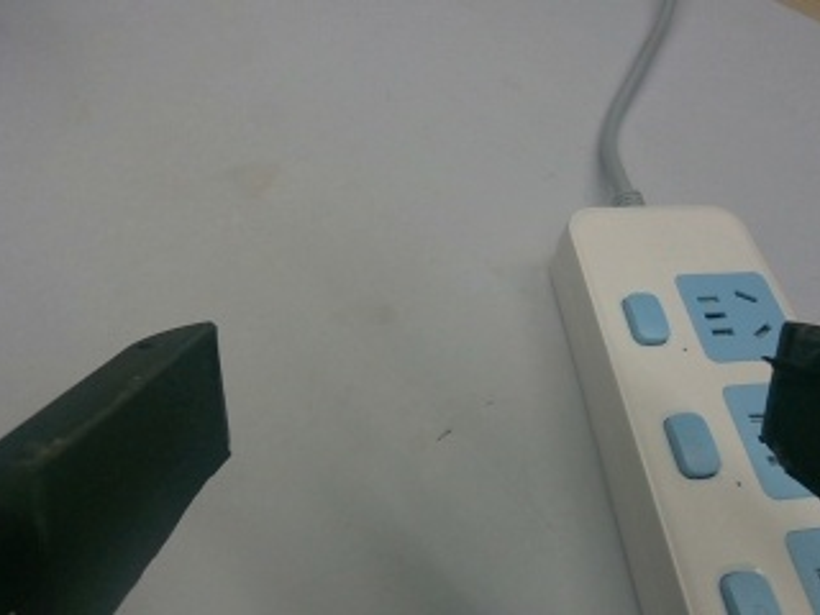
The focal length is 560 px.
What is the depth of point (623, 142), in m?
0.277
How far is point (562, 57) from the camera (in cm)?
31.5
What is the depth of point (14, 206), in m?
0.215
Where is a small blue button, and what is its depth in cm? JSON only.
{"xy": [693, 444], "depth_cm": 15.6}
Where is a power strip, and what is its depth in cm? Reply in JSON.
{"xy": [675, 308], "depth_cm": 18.4}
